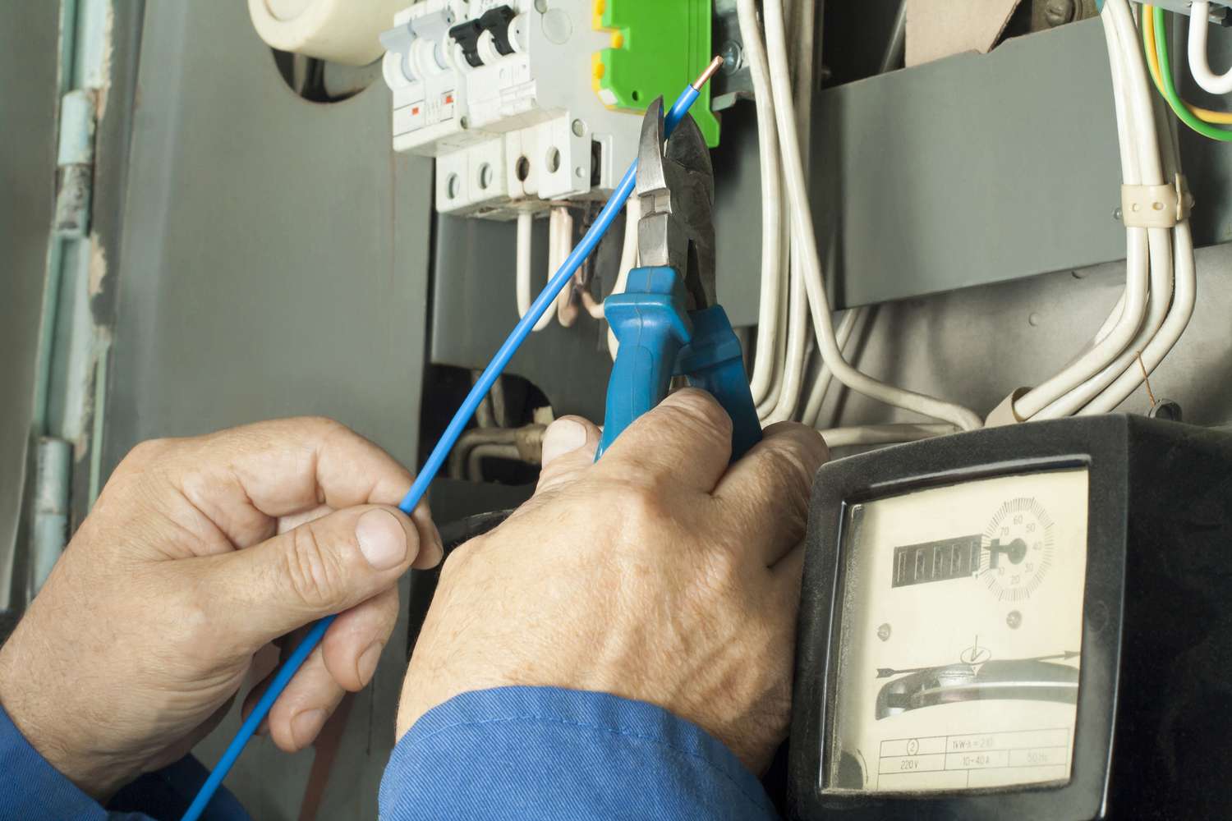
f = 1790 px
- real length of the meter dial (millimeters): 37
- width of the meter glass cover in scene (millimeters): 86
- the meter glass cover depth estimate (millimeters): 624
